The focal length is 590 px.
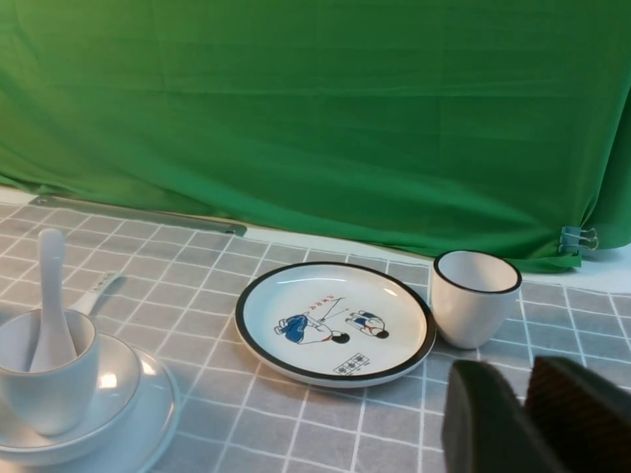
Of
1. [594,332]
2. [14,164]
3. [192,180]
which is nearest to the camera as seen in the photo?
[594,332]

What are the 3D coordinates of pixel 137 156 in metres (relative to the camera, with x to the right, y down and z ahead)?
(-0.233, -0.105, 0.776)

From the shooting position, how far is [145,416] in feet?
1.487

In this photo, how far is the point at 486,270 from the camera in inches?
22.45

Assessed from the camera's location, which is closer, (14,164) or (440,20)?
(440,20)

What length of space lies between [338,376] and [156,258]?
11.45 inches

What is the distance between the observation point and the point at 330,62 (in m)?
0.673

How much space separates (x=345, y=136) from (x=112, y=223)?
12.35 inches

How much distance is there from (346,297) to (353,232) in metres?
0.140

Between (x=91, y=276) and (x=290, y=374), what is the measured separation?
0.906 feet

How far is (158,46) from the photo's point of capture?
710 millimetres

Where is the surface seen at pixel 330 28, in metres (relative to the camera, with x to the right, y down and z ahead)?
(0.016, -0.227, 0.656)

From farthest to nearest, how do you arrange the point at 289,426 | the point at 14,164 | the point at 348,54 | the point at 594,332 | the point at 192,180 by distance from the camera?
1. the point at 14,164
2. the point at 192,180
3. the point at 348,54
4. the point at 594,332
5. the point at 289,426

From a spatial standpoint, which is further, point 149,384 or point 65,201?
point 65,201

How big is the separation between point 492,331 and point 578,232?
22.3 cm

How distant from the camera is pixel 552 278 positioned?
69.5 centimetres

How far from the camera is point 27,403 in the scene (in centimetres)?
39.2

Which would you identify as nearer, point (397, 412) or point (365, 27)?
point (397, 412)

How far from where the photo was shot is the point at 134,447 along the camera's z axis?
0.428 meters

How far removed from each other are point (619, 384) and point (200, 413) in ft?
1.220

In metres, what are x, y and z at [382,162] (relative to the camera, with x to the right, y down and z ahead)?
(0.079, -0.087, 0.710)

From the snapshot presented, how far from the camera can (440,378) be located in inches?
21.15

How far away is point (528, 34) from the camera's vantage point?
616mm
